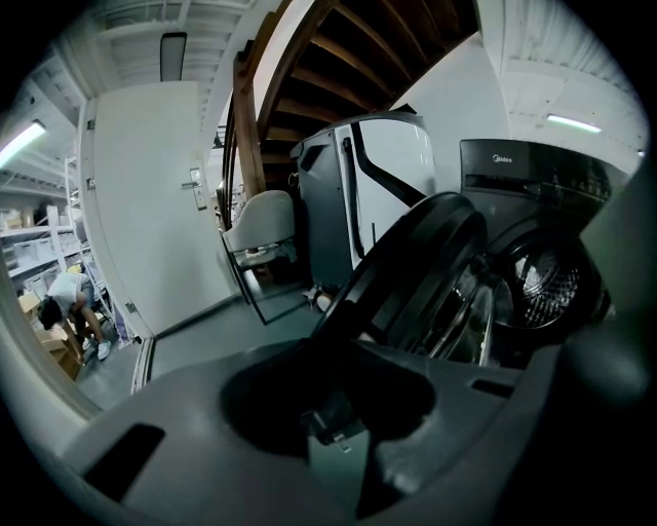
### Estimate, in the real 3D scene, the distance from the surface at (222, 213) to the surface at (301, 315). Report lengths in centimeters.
I'd say 267.7 cm.

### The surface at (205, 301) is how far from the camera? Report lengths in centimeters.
Estimated at 111.5 cm.

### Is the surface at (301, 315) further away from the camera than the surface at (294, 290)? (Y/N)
N

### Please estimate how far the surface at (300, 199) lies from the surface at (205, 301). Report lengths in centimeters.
Around 115.6 cm.

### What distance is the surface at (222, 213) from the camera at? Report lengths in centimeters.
Depth: 253.2 cm.

